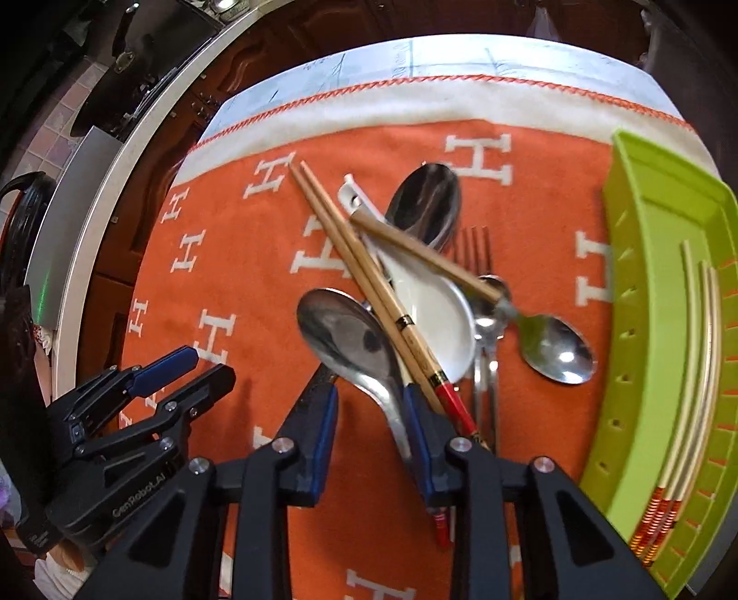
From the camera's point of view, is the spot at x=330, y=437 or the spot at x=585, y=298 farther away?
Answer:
spot at x=585, y=298
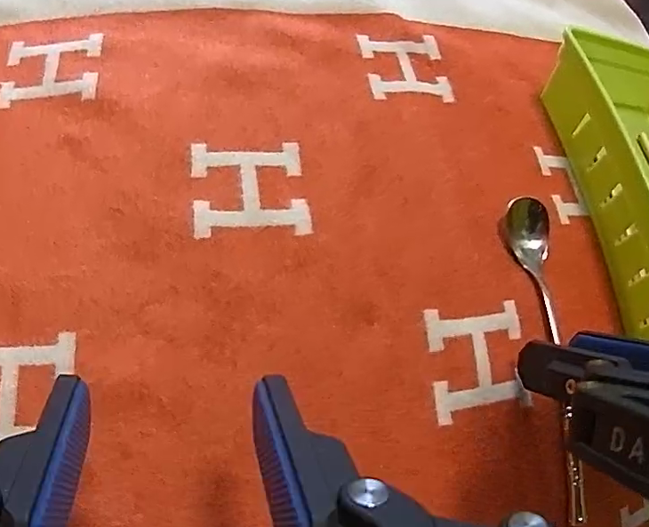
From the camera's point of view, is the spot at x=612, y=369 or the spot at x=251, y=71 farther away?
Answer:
spot at x=251, y=71
